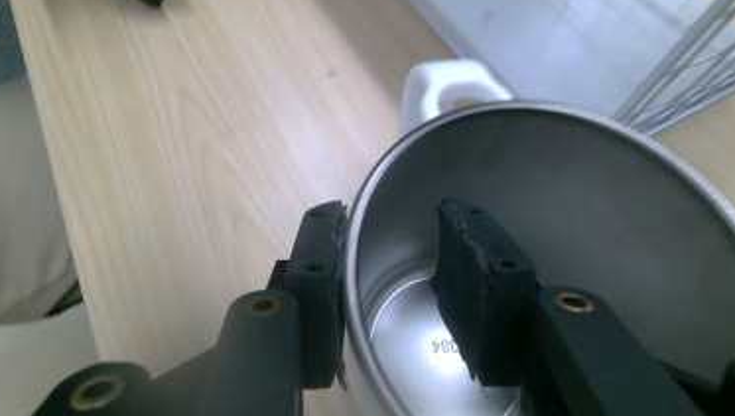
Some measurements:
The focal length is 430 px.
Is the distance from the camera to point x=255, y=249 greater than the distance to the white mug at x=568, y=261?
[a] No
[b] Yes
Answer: b
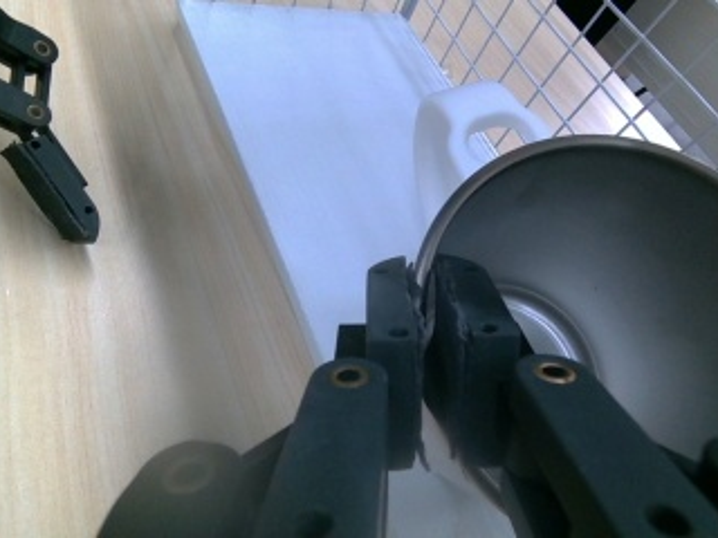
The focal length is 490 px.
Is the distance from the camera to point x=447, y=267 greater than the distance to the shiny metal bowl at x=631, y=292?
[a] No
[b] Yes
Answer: a
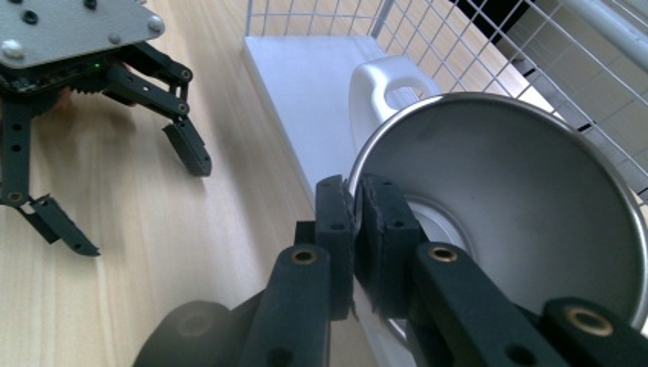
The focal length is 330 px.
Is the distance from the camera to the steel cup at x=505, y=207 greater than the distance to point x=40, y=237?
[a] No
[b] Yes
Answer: a
